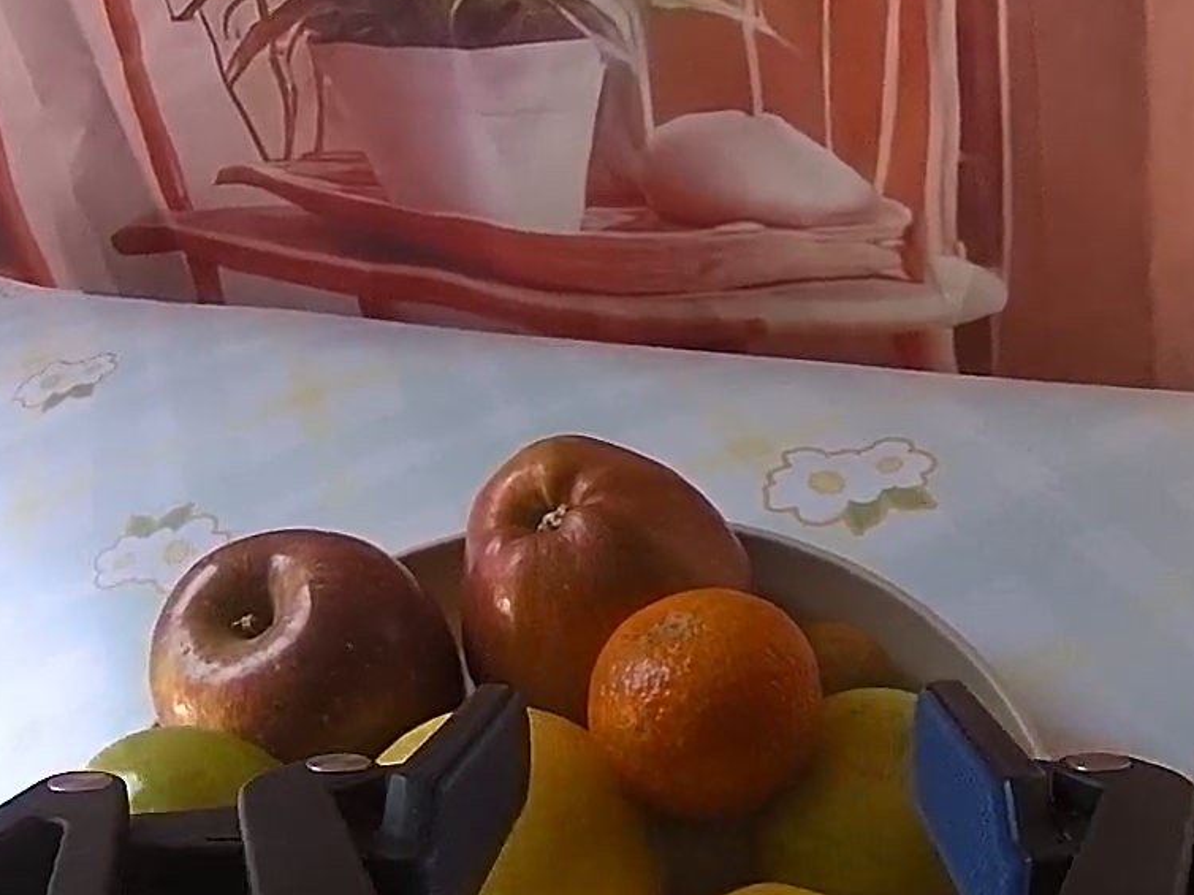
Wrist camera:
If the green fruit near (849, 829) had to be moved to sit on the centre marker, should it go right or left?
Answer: left
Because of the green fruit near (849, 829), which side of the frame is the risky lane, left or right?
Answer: right
